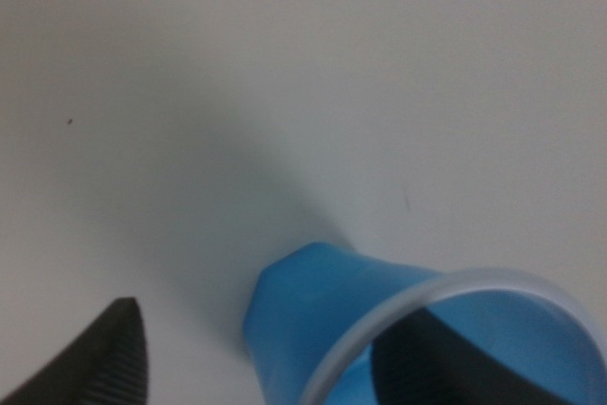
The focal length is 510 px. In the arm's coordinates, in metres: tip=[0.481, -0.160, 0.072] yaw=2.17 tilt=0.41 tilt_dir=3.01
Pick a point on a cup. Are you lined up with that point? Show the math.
Cup: pixel (337, 309)
Spot straight below the gripper: (227, 286)
Error right in the image: about 0.022 m
Error up in the image: about 0.000 m
Image right, in the arm's axes = (cos(yaw), sin(yaw)) = (cos(2.17), sin(2.17)) = (-0.564, 0.826)
Image up, in the arm's axes = (-sin(yaw), cos(yaw)) = (-0.826, -0.564)
Move = error right * image right + error up * image up = 0.022 * (-0.564, 0.826) + 0.000 * (-0.826, -0.564) = (-0.012, 0.018) m
Target = tip + move = (0.481, -0.160) + (-0.012, 0.018) = (0.469, -0.142) m
Distance to move = sqrt((-0.012)^2 + 0.018^2) = 0.022 m
Lined up (within 0.02 m)? 0.022 >= 0.02, so no
